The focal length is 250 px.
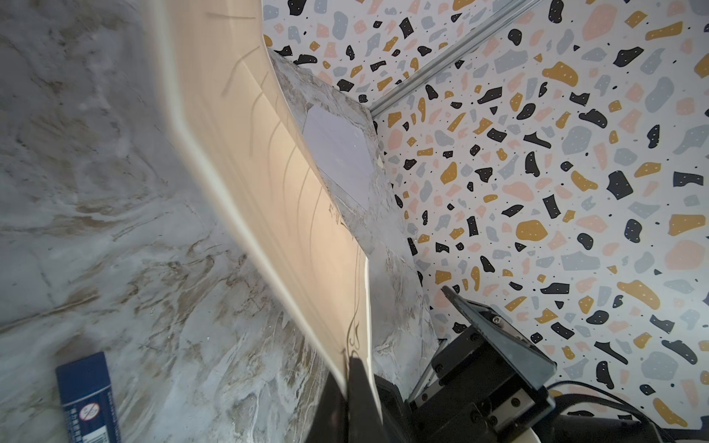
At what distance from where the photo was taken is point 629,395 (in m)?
0.574

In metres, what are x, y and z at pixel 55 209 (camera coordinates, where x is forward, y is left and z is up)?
(0.205, 0.243, 0.019)

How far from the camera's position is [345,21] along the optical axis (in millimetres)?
508

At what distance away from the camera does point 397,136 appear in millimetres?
806

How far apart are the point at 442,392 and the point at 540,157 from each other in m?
0.649

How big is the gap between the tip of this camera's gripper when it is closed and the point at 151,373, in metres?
0.230

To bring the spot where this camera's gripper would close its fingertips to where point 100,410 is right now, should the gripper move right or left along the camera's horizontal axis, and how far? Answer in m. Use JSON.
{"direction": "left", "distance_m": 0.179}

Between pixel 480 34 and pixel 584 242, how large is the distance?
547 mm

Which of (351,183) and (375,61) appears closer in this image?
(351,183)

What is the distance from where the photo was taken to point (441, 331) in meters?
0.794

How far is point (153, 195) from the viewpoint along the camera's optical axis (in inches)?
10.30

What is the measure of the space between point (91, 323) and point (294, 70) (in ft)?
1.676

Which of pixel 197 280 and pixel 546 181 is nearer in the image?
pixel 197 280

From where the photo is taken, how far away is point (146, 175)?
0.262m

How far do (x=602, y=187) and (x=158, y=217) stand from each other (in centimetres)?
84.3

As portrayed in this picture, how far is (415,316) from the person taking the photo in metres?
0.652

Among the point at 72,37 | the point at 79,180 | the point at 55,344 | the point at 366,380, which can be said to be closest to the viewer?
the point at 366,380

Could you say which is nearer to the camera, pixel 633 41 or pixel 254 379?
pixel 254 379

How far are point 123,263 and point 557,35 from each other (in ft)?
2.939

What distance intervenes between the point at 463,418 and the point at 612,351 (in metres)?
0.685

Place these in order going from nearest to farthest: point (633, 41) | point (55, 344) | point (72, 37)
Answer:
1. point (55, 344)
2. point (72, 37)
3. point (633, 41)

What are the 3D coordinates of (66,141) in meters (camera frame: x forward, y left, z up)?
(0.221, 0.252, 0.077)

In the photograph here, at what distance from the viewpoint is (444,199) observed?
0.751 m

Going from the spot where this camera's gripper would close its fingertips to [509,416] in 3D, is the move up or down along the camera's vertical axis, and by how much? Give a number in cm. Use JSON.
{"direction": "down", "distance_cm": 7.0}

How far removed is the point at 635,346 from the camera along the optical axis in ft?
1.848

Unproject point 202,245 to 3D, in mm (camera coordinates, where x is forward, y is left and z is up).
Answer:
(286, 170, -13)

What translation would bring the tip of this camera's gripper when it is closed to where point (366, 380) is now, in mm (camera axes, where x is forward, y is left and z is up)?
(-14, -6, 7)
